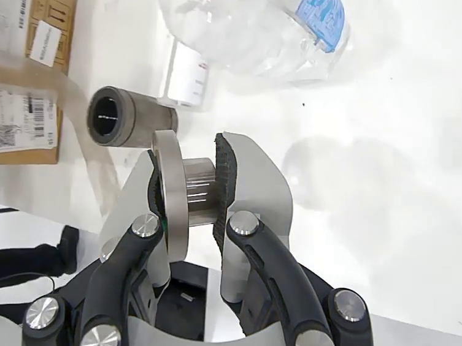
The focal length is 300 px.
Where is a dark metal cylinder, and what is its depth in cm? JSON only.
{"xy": [126, 118], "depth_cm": 24.1}
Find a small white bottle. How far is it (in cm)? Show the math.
Position in the image: (184, 79)
Edges: (164, 69), (208, 73)
Apparent size = √((208 - 164)² + (73 - 69)²) = 44 px
Real size ≈ 4.0 cm
Distance from the camera = focal length · real size / apparent size = 300 · 4.0 / 44 = 27.3 cm
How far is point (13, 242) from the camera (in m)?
1.87
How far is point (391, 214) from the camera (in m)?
0.20
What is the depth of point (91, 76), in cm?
38.3
